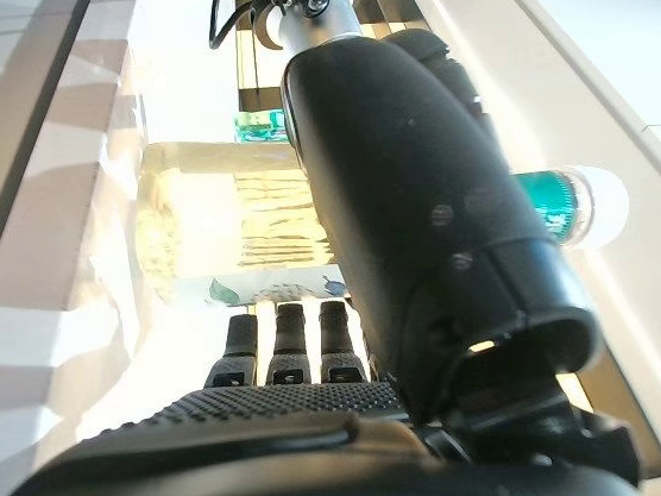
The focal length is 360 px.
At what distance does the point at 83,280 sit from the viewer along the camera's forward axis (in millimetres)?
186

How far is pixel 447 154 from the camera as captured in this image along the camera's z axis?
61 mm

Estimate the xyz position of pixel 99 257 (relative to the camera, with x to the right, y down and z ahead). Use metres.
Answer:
(-0.133, 0.005, 0.202)

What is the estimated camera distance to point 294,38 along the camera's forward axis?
0.208 metres

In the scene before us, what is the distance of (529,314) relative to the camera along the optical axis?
48 mm

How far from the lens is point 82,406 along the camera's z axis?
17.4 cm

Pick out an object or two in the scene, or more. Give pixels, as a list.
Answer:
- bottle (221, 219)

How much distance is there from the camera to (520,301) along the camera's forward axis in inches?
1.90

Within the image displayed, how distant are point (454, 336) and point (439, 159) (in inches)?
1.11

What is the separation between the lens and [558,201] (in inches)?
5.77

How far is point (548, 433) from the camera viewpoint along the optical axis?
0.160 feet

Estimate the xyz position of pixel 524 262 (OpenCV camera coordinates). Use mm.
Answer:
(27, 2, 51)
